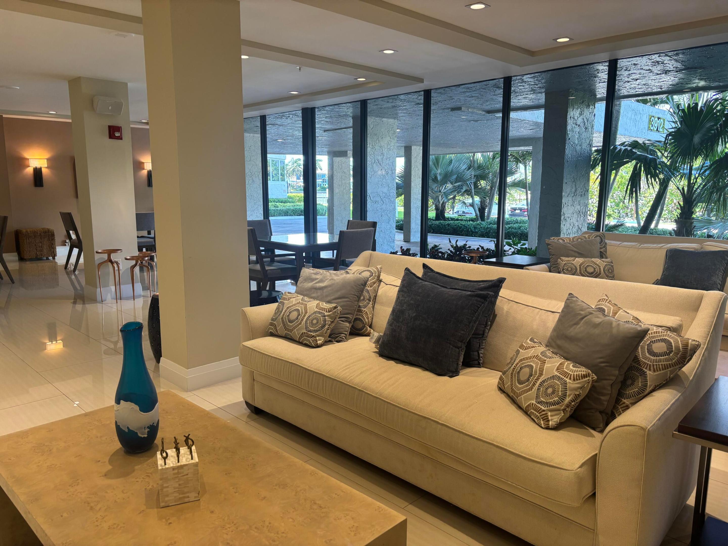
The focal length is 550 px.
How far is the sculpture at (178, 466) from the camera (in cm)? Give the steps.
Edges: (174, 436), (178, 504)
Real span ≈ 20.5 cm
Span in pixels = √((178 − 174)² + (504 − 436)²) = 68 px
Depth = focal length × real span / span in pixels = 550 × 20.5 / 68 = 165.8 cm
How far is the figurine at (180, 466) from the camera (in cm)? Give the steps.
Edges: (174, 436), (178, 504)
Real span ≈ 20.6 cm
Span in pixels = √((178 − 174)² + (504 − 436)²) = 68 px
Depth = focal length × real span / span in pixels = 550 × 20.6 / 68 = 166.6 cm
